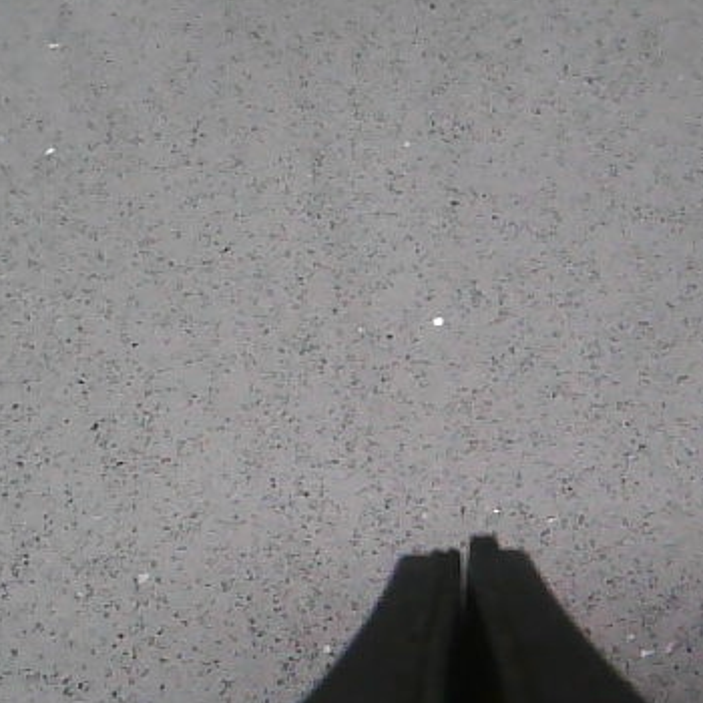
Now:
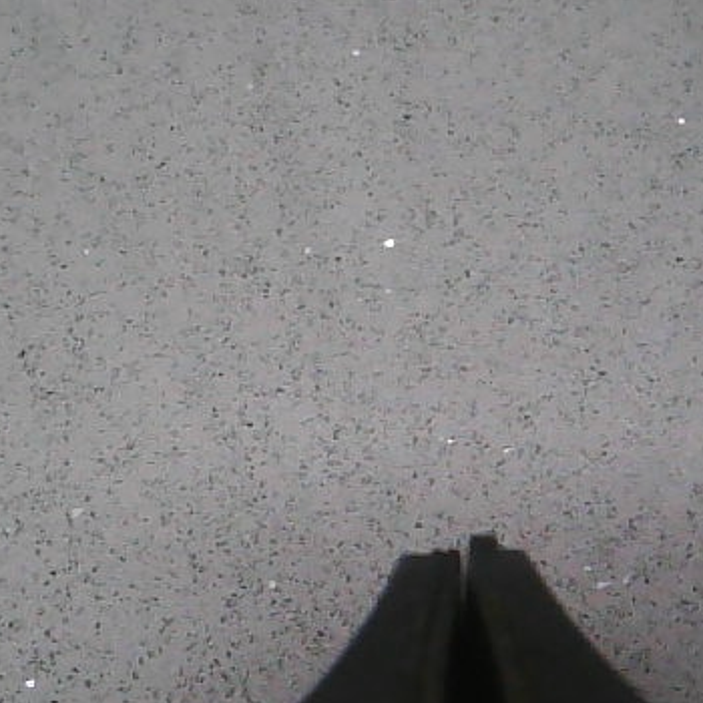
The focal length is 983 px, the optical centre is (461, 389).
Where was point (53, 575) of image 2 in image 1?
[120, 638]
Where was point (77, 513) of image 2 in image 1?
[144, 578]
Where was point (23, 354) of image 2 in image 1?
[95, 427]
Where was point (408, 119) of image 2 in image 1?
[456, 205]
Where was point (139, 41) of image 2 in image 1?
[206, 135]
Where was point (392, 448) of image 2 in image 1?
[441, 518]
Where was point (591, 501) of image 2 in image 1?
[633, 570]
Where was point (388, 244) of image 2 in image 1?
[437, 322]
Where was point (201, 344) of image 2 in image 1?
[261, 417]
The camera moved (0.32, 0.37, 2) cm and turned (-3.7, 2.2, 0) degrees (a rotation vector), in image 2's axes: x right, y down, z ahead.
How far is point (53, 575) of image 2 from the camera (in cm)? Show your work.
In image 1: (120, 638)
Lens distortion: small
Corrected for the turn = (120, 638) rotated by (3.7, -2.2, 0) degrees = (82, 574)
Disparity in x = 82 - 53 = 29 px
Pixels from centre = 82 - 461 = -379 px
Depth = (focal length * move right - pixels from centre * move ahead) / disparity = (983 * 0.32 - (-379) * 2) / 29 = (314.56 - (-758)) / 29 = 1072.56 / 29 = 37.0 cm
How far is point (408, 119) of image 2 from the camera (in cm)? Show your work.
In image 1: (456, 205)
Lens distortion: small
Corrected for the turn = (456, 205) rotated by (3.7, -2.2, 0) degrees = (418, 138)
Disparity in y = 138 - 119 = 19 px
Pixels from centre = 138 - 389 = -251 px
Depth = (focal length * move down - pixels from centre * move ahead) / disparity = (983 * 0.37 - (-251) * 2) / 19 = (363.71 - (-502)) / 19 = 865.71 / 19 = 45.6 cm
